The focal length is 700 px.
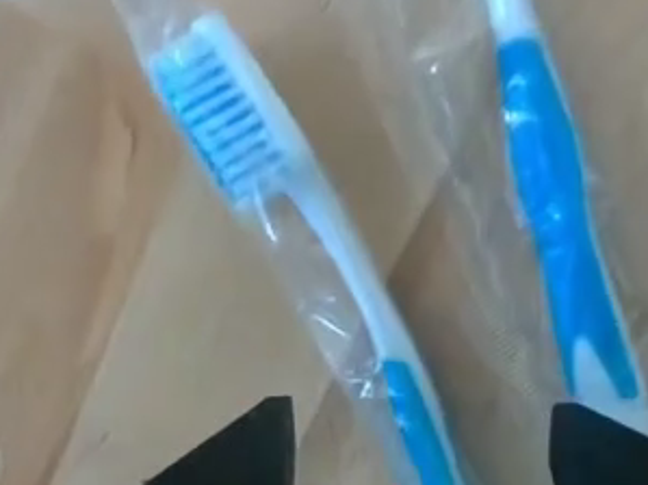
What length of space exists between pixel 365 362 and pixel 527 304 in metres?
0.03

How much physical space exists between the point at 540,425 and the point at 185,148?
0.272ft

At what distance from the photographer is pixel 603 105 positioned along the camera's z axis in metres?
0.12

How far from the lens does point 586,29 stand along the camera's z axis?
0.386 feet

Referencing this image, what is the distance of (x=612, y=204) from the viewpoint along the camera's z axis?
12.0 centimetres

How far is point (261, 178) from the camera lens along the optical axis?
0.400ft

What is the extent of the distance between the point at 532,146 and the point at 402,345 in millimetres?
41

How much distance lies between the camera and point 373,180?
0.13 meters

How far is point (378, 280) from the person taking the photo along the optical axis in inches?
4.93

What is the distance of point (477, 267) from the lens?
12.5 centimetres

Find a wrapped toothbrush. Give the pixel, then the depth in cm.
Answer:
(319, 321), 13.0 cm

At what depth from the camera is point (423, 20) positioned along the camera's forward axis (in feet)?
0.40

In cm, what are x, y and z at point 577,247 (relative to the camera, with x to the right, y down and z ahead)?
(4.3, 0.1, 11.6)

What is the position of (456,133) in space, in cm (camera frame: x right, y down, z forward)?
(2.3, -1.9, 12.3)

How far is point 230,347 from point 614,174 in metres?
0.08
